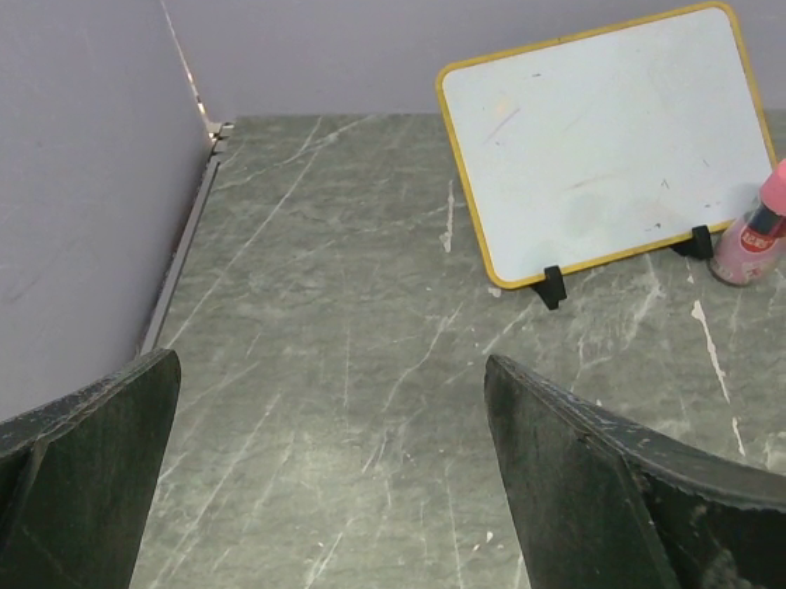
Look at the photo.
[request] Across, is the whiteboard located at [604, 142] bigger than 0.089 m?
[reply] yes
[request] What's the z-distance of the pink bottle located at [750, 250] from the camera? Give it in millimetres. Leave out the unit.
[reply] 463
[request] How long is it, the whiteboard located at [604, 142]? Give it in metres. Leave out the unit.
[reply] 0.297
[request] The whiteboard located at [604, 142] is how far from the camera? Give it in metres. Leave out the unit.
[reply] 0.506
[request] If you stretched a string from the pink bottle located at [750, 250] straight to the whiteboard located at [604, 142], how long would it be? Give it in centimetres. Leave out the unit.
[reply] 15.3
